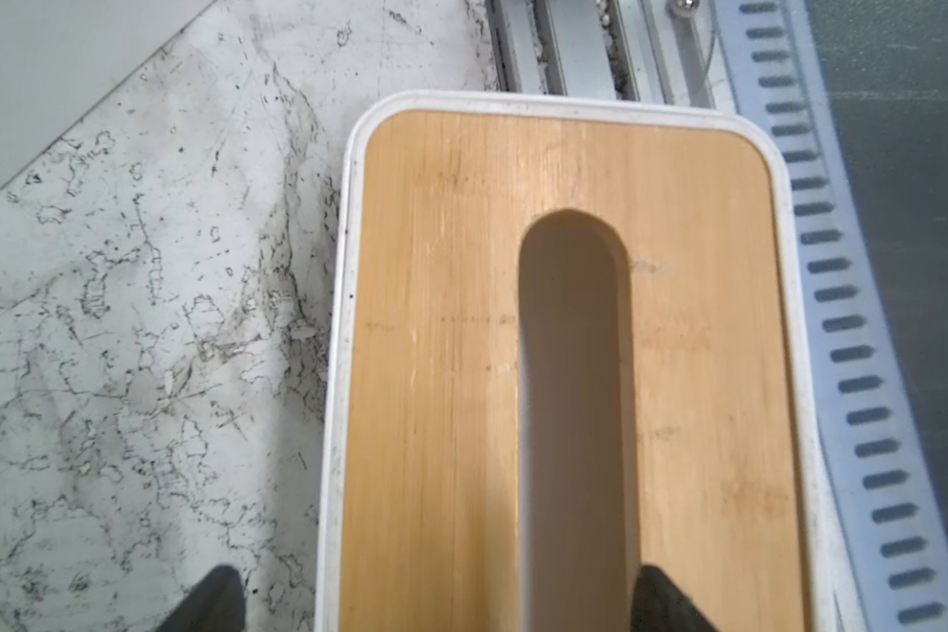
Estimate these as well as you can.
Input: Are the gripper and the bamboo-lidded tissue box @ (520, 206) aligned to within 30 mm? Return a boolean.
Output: False
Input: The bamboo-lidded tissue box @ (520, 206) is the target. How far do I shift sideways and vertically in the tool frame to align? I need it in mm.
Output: 25 right, 39 up
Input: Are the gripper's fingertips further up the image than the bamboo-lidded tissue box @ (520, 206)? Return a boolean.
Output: False
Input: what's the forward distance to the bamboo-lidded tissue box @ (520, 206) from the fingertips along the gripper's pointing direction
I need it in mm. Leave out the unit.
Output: 76
